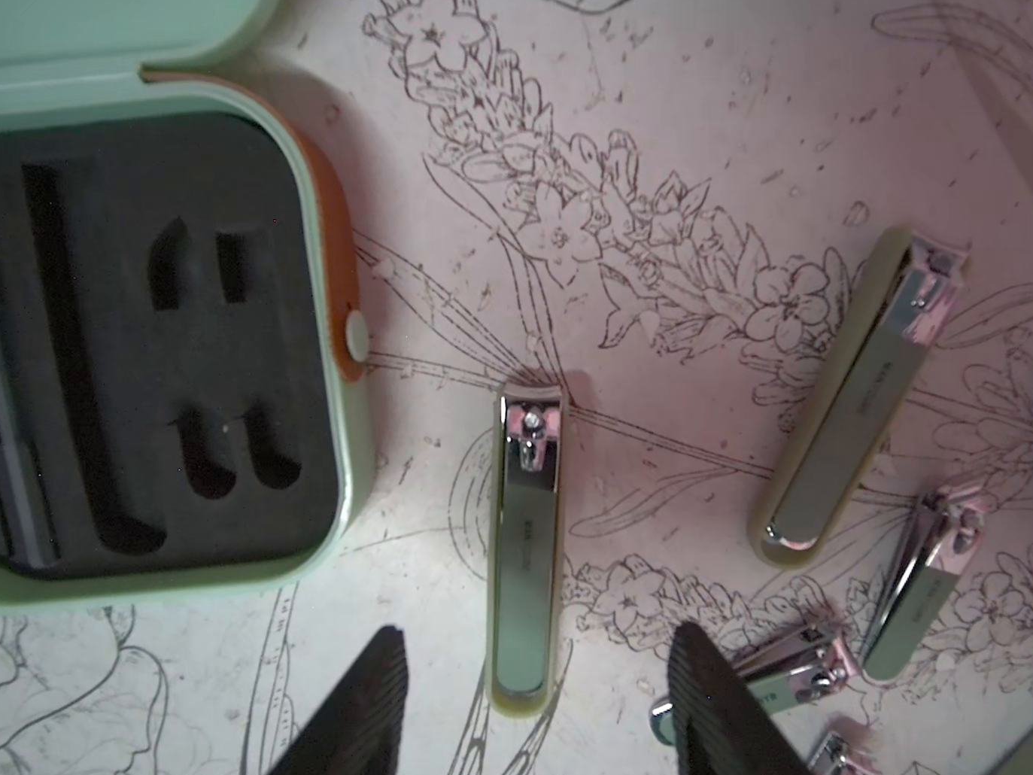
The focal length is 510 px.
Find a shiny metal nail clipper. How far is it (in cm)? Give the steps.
Position in the image: (522, 582)
Edges: (518, 715), (528, 388)
Size in the image = √((528 - 518)² + (715 - 388)²) = 327 px
Real size ≈ 8.6 cm
Depth = focal length · real size / size in the image = 510 · 8.6 / 327 = 13.4 cm
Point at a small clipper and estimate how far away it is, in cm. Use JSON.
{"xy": [908, 290], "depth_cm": 11.8}
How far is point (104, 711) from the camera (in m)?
0.143
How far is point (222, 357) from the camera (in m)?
0.121
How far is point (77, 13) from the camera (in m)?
0.109
